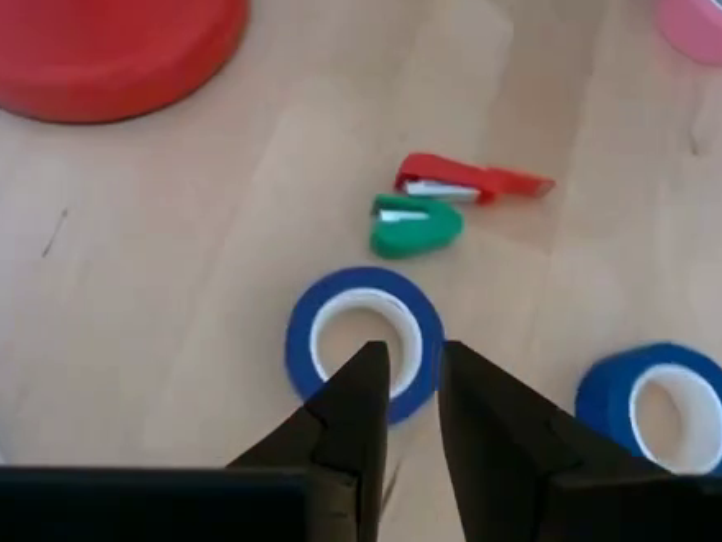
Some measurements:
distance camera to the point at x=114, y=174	23.5 centimetres
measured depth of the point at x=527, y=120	27.5 centimetres
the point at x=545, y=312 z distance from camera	24.6 centimetres
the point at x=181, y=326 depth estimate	22.1 centimetres
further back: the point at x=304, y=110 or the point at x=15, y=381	the point at x=304, y=110
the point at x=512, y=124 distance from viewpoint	27.3 centimetres
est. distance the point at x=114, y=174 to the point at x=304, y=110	9.2 centimetres
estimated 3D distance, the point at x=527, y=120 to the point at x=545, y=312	10.1 centimetres
